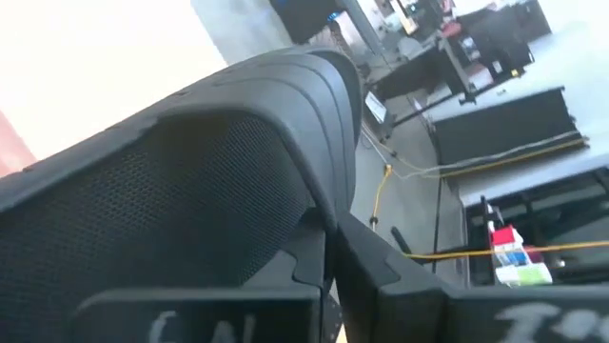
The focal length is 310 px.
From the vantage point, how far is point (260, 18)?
2440 millimetres

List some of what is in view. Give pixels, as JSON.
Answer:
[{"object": "ribbed strap", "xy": [304, 86]}]

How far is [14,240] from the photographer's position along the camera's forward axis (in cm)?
8.1

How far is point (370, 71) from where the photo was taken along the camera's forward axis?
3.47 meters

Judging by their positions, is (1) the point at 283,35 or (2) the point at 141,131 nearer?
(2) the point at 141,131

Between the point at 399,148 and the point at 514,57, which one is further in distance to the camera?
the point at 399,148

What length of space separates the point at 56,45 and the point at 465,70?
10.427ft

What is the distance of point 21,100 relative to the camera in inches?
11.40

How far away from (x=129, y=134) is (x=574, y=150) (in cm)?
512.6

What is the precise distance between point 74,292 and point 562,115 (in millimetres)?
4810

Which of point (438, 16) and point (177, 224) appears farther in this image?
point (438, 16)

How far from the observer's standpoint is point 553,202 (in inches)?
158.93

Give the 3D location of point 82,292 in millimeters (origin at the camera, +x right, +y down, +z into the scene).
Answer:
(-69, 39, 96)

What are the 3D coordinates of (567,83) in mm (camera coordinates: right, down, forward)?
(3153, -1027, 3619)

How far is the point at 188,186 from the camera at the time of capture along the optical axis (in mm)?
107

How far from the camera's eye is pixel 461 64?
9.282 feet

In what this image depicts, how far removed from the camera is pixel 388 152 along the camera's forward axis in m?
3.26

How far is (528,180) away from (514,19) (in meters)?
2.53
